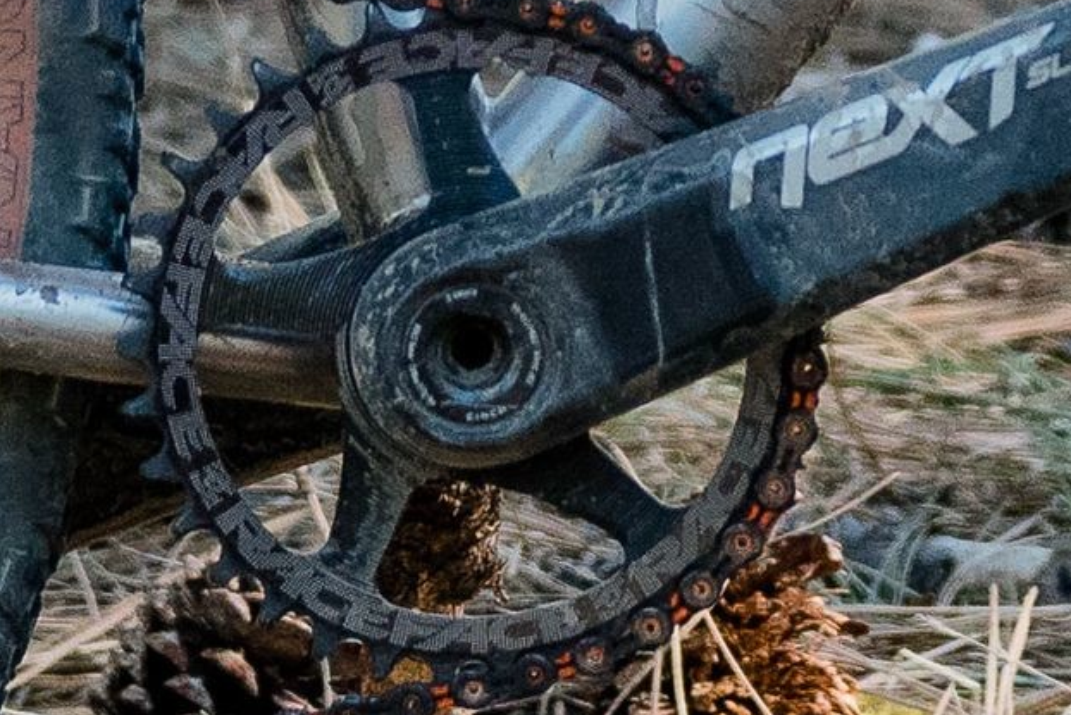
The camera sees the carbon crank arm near (784, 214) at a depth of 28.5 inches.
The camera sees the narrow-wide chainring near (555, 478) at a depth of 29.3 inches.
The camera sees the surface at (947, 197) at a depth of 28.5 inches.
The camera sees the crankset at a depth of 28.6 inches.
The camera sees the surface at (572, 426) at a depth of 28.9 inches.
The camera sees the surface at (543, 54) at a depth of 28.8 inches.
The vector from the crankset near (703, 276) to the carbon crank arm near (784, 214) has a length of 0.8 inches.
